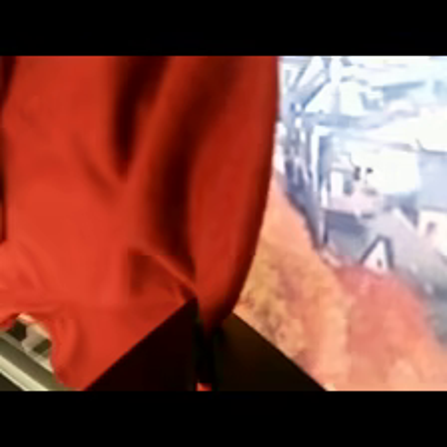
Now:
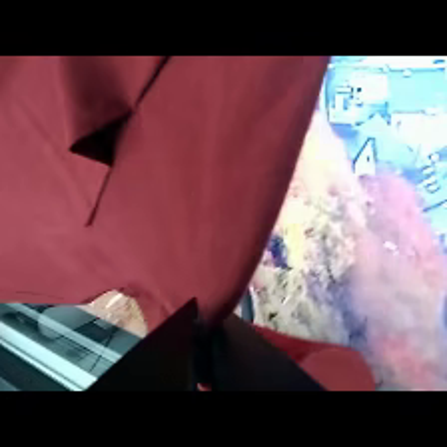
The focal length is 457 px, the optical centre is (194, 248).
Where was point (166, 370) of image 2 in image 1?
on the gripper
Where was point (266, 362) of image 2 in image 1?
on the gripper
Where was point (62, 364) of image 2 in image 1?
[22, 373]
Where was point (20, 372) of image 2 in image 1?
out of view
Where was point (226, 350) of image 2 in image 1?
on the gripper
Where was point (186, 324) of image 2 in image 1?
on the gripper
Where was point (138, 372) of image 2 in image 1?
on the gripper
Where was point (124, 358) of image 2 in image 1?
on the gripper
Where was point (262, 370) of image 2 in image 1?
on the gripper
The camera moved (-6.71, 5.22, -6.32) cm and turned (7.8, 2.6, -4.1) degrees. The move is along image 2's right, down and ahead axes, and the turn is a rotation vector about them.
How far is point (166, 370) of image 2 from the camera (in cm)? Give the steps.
In image 1: it moves with the camera, so can't triangulate
Depth ≈ 10.7 cm
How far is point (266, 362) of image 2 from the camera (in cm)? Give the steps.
In image 1: it moves with the camera, so can't triangulate
Depth ≈ 11.1 cm
